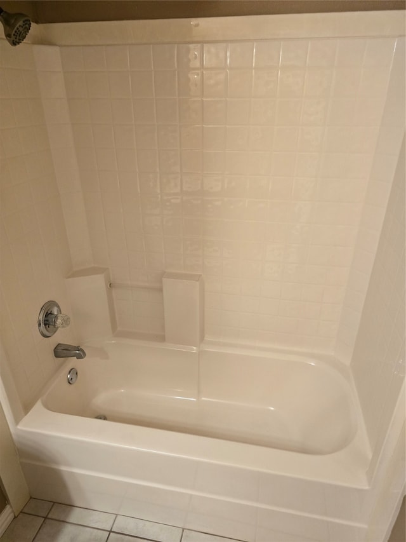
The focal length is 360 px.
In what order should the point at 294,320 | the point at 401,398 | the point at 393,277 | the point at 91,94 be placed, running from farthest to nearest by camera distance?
the point at 294,320
the point at 91,94
the point at 393,277
the point at 401,398

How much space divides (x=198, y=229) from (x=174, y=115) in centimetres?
48

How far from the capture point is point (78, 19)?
1361 mm

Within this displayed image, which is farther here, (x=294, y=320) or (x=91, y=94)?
(x=294, y=320)

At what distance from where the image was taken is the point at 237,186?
1.49 metres

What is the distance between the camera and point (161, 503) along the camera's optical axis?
54.7 inches

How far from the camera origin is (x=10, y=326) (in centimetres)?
131

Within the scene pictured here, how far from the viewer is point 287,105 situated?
4.34 feet

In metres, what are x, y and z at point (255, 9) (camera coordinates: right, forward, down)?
(0.19, 1.25, -0.92)

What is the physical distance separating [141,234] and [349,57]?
1075mm

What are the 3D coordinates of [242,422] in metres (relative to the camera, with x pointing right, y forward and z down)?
(0.20, 1.76, 0.75)

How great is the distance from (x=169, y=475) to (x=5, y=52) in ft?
5.25

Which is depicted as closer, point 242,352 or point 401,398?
point 401,398

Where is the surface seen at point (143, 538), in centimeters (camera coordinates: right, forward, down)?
(-23, 139, 105)

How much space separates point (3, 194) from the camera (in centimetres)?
126

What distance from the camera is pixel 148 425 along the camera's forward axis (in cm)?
176

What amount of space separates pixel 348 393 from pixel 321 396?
177mm

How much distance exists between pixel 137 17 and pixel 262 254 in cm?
104

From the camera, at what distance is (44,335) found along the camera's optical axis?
4.97 feet

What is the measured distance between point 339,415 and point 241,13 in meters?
1.60

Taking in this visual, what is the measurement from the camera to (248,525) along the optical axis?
4.40ft

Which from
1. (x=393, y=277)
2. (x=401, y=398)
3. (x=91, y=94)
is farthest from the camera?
(x=91, y=94)

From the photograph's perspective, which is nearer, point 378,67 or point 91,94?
point 378,67
